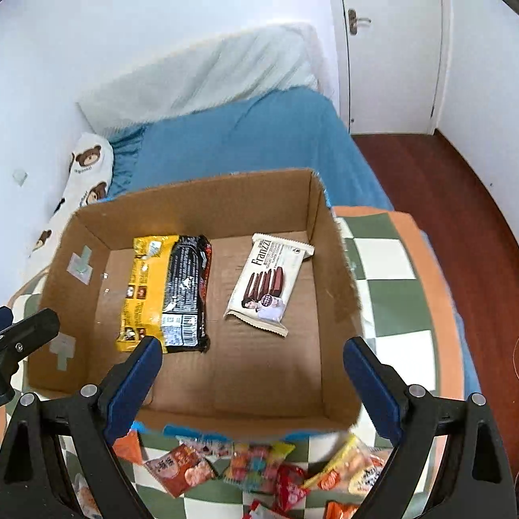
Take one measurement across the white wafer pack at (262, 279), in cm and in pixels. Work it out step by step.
True size ≈ 6.1 cm
Edge pixels: (241, 272), (292, 289)
Apparent size = √((292 - 241)² + (289 - 272)²) = 54 px
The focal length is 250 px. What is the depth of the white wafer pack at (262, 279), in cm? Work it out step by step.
Depth = focal length · true size / apparent size = 250 · 6.1 / 54 = 28.2 cm
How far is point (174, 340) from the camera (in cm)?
27.0
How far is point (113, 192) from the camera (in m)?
1.070
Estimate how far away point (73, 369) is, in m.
0.252
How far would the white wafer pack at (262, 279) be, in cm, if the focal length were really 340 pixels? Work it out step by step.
Depth = focal length · true size / apparent size = 340 · 6.1 / 54 = 38.4 cm
